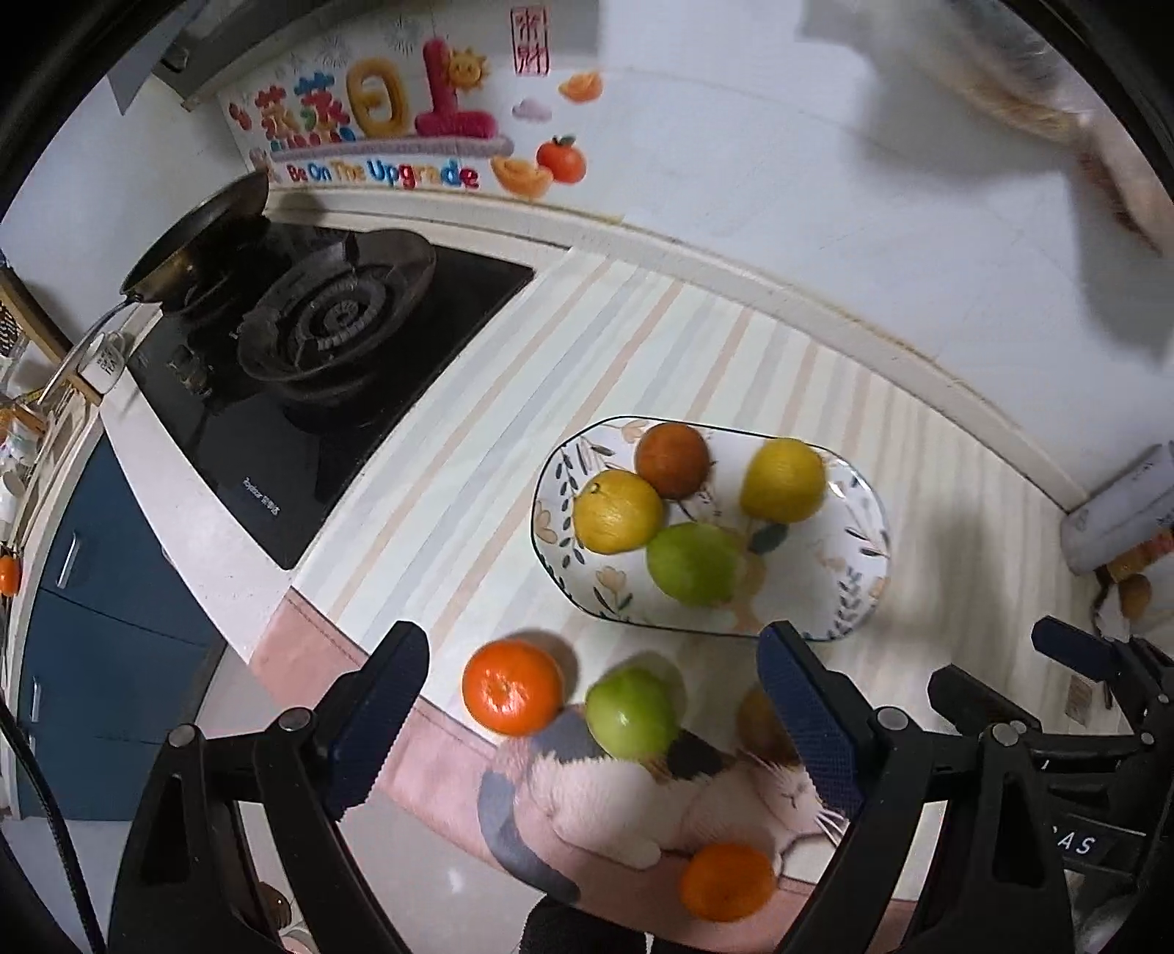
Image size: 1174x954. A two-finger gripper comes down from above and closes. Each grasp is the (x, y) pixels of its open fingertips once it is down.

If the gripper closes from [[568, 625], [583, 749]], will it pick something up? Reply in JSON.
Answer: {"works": false, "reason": "slips"}

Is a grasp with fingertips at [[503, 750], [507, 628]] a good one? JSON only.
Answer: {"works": true}

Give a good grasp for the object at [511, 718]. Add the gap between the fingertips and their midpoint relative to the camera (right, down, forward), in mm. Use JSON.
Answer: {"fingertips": [[513, 627], [521, 751]], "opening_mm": 84, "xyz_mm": [-48, 124, 271]}

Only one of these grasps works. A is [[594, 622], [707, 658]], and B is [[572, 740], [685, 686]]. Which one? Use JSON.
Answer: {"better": "B", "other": "misses"}

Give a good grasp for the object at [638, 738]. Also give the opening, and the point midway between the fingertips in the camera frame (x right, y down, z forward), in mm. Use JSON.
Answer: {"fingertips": [[591, 758], [668, 668]], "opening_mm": 77, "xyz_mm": [26, 136, 262]}

